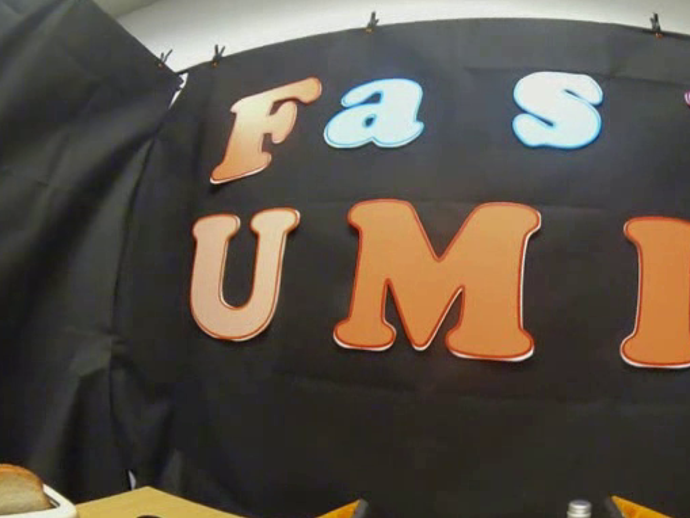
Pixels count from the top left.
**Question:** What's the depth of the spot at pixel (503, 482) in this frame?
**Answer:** around 66.1 cm

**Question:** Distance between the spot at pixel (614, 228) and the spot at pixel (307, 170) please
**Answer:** around 72.2 cm

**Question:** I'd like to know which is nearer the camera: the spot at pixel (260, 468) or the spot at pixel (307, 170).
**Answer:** the spot at pixel (260, 468)

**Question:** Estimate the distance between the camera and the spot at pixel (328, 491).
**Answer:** around 79.6 cm

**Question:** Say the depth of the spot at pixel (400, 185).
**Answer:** around 96.6 cm

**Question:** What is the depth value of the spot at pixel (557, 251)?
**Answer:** around 77.0 cm

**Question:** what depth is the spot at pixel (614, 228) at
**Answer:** around 74.5 cm

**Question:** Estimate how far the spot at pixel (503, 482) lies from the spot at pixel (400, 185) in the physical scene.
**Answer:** around 72.5 cm

